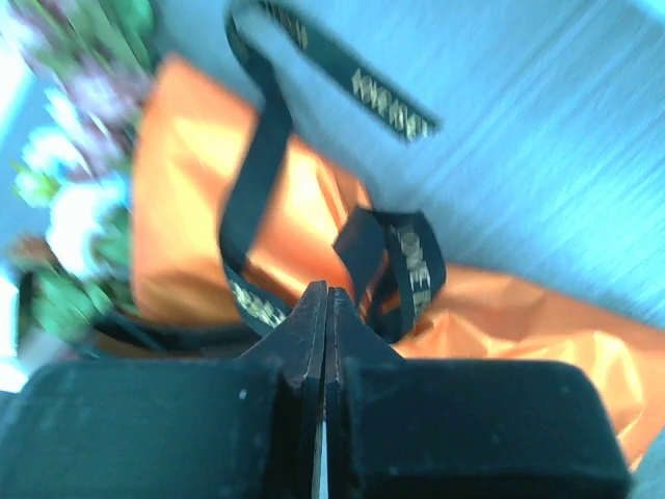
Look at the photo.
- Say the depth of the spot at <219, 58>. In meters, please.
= 0.345
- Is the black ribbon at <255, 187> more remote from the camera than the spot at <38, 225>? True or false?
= false
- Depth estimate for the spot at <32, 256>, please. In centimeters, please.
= 34.0
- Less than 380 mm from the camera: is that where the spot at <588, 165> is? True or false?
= true
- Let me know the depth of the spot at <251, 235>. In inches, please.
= 9.4
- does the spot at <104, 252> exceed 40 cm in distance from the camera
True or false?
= false
